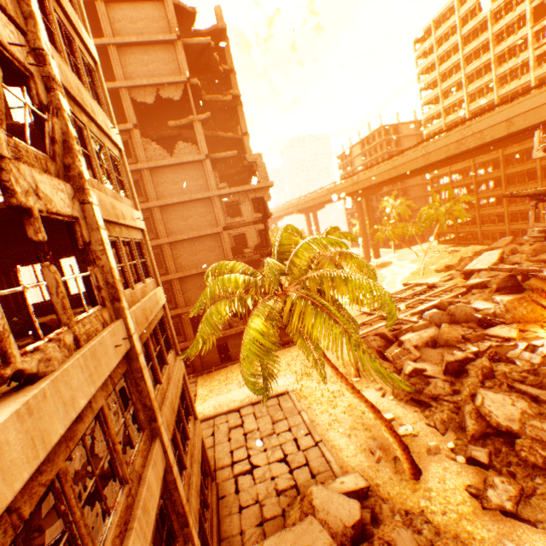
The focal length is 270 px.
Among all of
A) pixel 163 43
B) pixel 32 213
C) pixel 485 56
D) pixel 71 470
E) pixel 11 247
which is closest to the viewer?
pixel 32 213

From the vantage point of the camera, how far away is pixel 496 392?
1224cm

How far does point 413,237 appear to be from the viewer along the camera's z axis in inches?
2867

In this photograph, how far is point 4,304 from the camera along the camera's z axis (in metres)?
9.66

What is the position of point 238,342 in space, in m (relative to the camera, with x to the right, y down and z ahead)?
(-3.26, 6.57, 25.78)

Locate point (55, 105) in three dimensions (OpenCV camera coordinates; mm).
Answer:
(-4370, -3361, 5473)

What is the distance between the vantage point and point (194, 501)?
8148 mm

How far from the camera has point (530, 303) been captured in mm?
20203

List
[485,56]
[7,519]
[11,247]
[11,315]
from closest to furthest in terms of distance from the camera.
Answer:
[7,519] → [11,247] → [11,315] → [485,56]

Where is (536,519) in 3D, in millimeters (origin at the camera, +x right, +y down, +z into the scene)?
(8270, 7734, 8578)

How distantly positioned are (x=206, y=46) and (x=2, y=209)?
25.2m

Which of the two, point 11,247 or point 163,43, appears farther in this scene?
point 163,43

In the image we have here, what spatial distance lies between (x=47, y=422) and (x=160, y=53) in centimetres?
2792

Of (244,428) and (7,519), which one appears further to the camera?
(244,428)

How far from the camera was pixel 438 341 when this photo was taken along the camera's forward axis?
1931 centimetres

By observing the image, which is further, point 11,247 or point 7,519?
point 11,247

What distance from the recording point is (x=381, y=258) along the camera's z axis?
226 feet

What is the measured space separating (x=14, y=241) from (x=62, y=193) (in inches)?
186

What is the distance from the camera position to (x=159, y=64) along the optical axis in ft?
72.5

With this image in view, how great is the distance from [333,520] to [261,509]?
3.38 metres

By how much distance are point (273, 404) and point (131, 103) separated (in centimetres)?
2514

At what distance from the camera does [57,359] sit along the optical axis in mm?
3693

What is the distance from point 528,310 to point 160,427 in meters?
25.2
